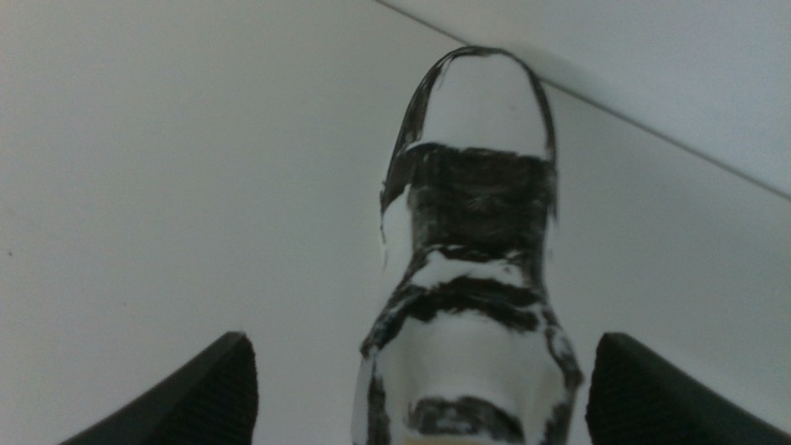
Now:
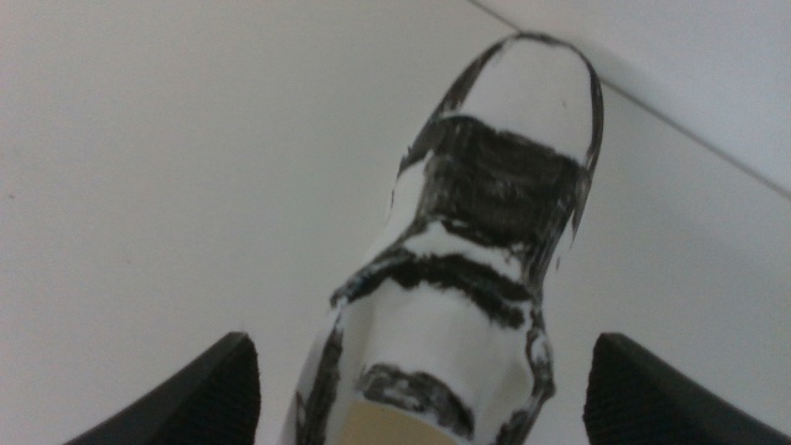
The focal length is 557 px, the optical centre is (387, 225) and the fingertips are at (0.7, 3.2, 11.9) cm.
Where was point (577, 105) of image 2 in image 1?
[525, 107]
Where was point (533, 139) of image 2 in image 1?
[494, 148]
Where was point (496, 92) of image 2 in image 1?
[449, 113]
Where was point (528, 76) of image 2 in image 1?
[473, 91]
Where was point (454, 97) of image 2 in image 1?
[412, 127]
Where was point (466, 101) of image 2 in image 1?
[425, 129]
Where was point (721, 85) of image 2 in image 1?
[653, 74]
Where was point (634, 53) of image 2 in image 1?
[568, 51]
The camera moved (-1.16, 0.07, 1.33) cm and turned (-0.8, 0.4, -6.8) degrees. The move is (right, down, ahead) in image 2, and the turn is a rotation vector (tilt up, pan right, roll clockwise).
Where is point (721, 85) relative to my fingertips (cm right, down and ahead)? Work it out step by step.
In image 1: (653, 74)
Lens distortion: small
With the camera's turn undone = (653, 74) rotated by (0.8, -0.4, 6.8) degrees = (666, 99)
Disparity in x = 666 - 721 = -55 px
Pixels from centre = 666 - 387 = 279 px
Depth = (focal length * move right - pixels from centre * move ahead) / disparity = (557 * (-1.16) - 279 * 1.33) / (-55) = (-646.12 - 371.07) / (-55) = -1017.19 / (-55) = 18.5 cm
Right of the camera = (x - centre x) * depth / focal length = (721 - 387) * 18.5 / 557 = 11.1 cm
Down from the camera = (y - centre y) * depth / focal length = (85 - 225) * 18.5 / 557 = -4.6 cm
From the fingertips = (right, down, depth) - fingertips = (11.1, -4.6, 18.5) - (0.7, 3.2, 11.9) = (10.4, -7.8, 6.6) cm
Between the fingers? no
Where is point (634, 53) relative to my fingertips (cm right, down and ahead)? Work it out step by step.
In image 1: (568, 51)
Lens distortion: small
With the camera's turn undone = (568, 51) rotated by (0.8, -0.4, 6.8) degrees = (584, 65)
Disparity in x = 584 - 634 = -50 px
Pixels from centre = 584 - 387 = 197 px
Depth = (focal length * move right - pixels from centre * move ahead) / disparity = (557 * (-1.16) - 197 * 1.33) / (-50) = (-646.12 - 262.01) / (-50) = -908.13 / (-50) = 18.2 cm
Right of the camera = (x - centre x) * depth / focal length = (634 - 387) * 18.2 / 557 = 8.1 cm
Down from the camera = (y - centre y) * depth / focal length = (53 - 225) * 18.2 / 557 = -5.6 cm
From the fingertips = (right, down, depth) - fingertips = (8.1, -5.6, 18.2) - (0.7, 3.2, 11.9) = (7.4, -8.8, 6.3) cm
Between the fingers? no
